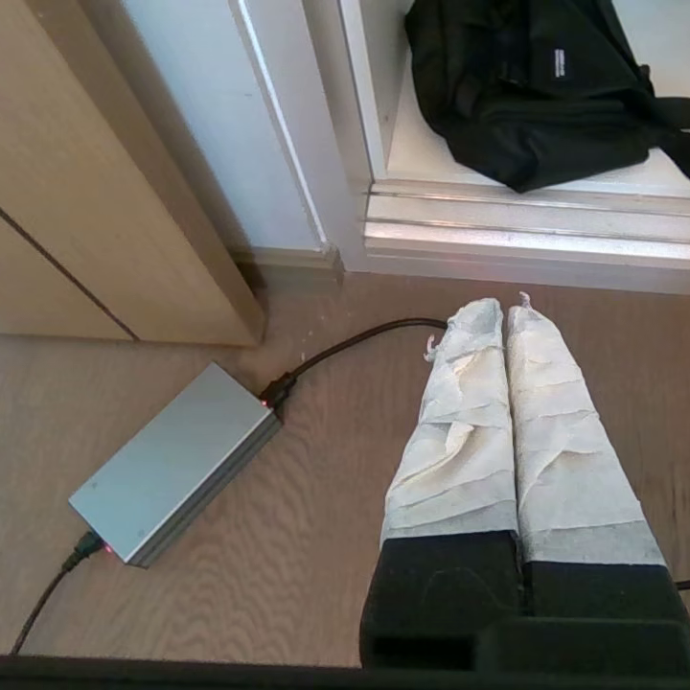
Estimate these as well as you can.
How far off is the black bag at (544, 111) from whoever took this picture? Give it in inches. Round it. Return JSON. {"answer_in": 29}
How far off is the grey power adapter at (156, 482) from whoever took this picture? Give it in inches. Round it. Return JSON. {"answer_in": 27}
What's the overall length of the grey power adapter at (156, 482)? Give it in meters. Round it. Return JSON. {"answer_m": 0.21}
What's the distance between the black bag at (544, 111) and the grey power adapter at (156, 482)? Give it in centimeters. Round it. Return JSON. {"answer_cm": 61}
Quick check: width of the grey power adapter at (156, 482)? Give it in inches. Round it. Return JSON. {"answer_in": 4}
